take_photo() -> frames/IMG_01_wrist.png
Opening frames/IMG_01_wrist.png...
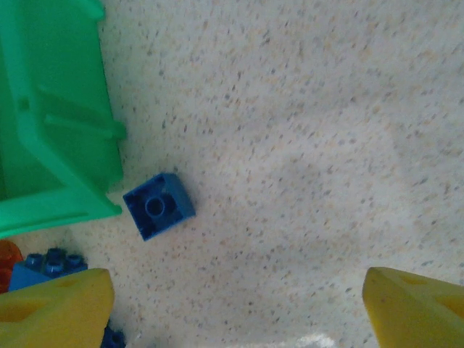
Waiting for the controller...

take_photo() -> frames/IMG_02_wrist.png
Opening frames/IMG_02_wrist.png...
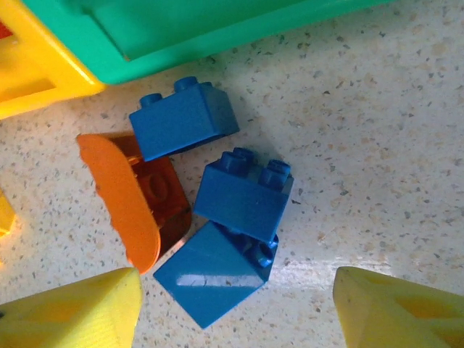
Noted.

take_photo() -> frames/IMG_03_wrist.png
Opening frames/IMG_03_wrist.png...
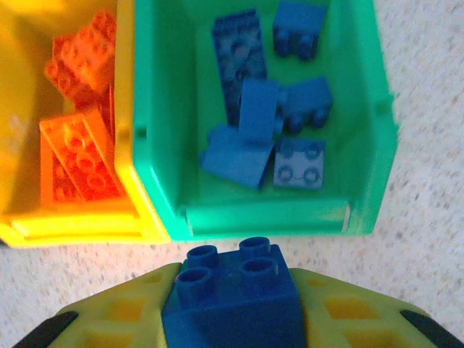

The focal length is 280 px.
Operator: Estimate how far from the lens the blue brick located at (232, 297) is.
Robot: 6.5 cm
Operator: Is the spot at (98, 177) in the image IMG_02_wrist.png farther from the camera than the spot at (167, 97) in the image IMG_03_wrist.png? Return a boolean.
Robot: False
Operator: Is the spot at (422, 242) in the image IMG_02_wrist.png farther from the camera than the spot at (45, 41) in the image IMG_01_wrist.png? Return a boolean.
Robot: False
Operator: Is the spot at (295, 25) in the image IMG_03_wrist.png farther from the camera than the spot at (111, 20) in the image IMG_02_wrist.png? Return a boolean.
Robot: True
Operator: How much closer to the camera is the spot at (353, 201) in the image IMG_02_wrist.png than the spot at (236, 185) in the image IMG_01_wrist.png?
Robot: 6.3 cm
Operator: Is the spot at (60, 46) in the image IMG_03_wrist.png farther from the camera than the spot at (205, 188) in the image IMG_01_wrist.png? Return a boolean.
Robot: True
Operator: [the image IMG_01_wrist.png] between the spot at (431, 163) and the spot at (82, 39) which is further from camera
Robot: The spot at (82, 39)
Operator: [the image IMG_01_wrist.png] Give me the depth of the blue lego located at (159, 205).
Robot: 17.7 cm
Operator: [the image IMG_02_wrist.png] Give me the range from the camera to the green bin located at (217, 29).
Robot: 8.7 cm
